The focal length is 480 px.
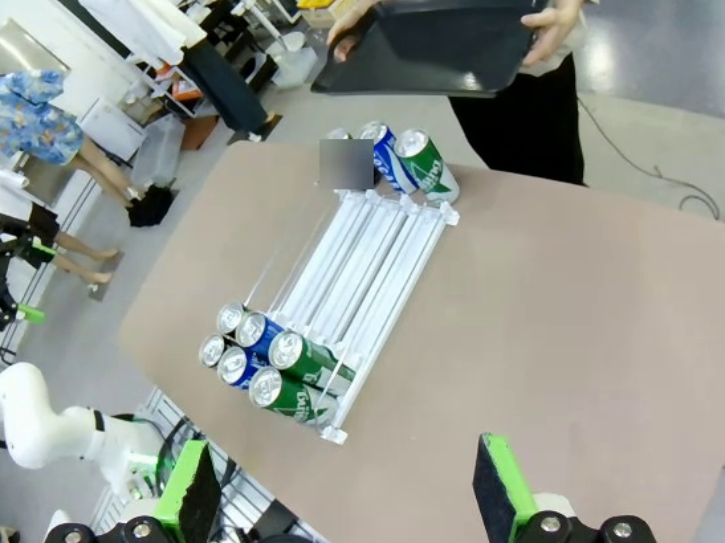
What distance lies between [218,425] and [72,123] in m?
2.470

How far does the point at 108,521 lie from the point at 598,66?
244.8 cm

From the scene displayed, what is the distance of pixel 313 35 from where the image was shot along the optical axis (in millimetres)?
3149

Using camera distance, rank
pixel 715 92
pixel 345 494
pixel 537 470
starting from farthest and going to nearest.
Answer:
pixel 715 92, pixel 345 494, pixel 537 470

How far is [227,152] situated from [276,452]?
2.577ft

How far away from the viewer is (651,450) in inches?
17.36

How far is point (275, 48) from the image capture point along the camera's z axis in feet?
9.722

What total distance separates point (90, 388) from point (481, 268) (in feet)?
8.892

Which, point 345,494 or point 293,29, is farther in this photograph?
point 293,29

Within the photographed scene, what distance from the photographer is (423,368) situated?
634 mm

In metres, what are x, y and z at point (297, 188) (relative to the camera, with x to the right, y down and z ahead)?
(-0.129, -0.166, 0.951)

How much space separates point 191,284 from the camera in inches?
39.39

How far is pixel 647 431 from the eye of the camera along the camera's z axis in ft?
1.487

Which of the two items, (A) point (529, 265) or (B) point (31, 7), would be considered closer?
(A) point (529, 265)

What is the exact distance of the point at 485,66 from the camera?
0.596 m

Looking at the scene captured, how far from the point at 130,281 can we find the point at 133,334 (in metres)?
1.995

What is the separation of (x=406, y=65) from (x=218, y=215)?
578 mm

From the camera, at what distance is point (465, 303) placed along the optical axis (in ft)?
2.122

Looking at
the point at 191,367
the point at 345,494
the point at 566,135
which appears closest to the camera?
the point at 345,494

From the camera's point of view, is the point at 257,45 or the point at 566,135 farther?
the point at 257,45

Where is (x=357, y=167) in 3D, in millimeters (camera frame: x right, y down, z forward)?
(-9, -175, 801)

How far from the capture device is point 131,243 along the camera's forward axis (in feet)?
9.899

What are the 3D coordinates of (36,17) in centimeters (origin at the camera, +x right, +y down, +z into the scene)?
(-256.4, -205.9, 282.7)
